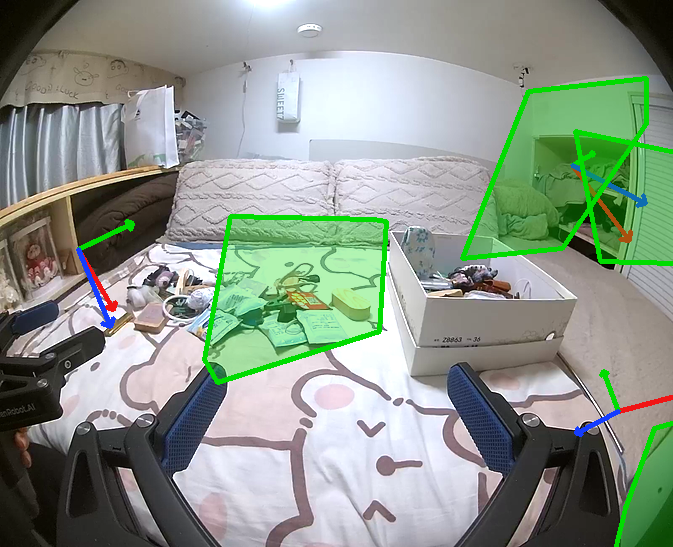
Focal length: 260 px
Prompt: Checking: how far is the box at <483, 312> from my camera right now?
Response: 27.6cm

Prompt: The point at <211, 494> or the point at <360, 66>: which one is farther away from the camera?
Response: the point at <360, 66>

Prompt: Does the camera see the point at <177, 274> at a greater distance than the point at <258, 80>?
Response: nope

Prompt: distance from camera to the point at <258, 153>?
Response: 127.7cm

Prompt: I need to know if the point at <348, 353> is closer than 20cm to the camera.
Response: nope

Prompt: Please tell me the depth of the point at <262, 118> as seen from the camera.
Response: 117.6cm

